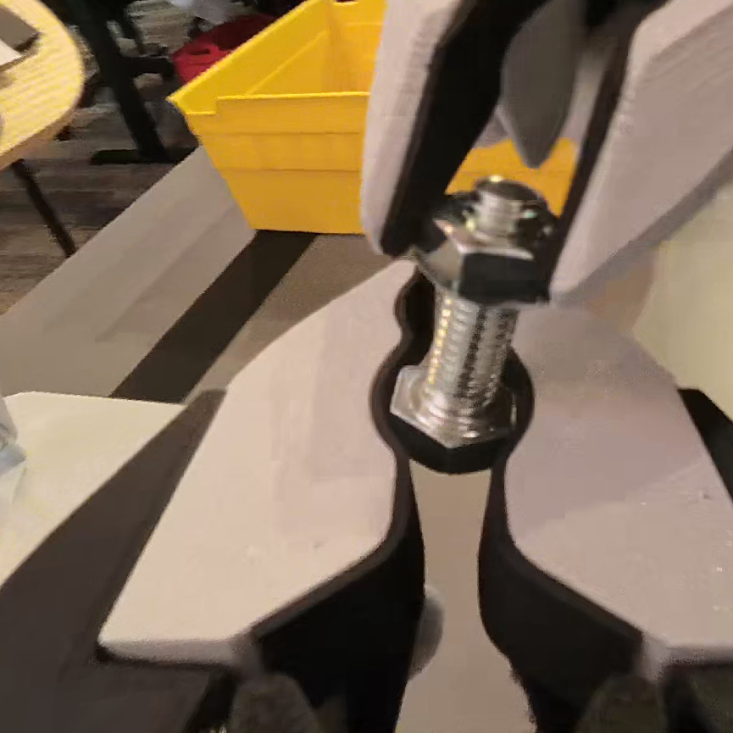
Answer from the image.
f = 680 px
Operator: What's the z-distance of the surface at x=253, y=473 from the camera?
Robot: 8 cm
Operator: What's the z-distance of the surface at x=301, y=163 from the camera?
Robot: 42 cm
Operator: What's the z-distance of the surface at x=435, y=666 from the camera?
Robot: 24 cm
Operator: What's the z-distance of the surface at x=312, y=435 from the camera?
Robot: 9 cm
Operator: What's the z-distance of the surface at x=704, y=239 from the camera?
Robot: 37 cm
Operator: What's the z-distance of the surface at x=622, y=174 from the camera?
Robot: 6 cm
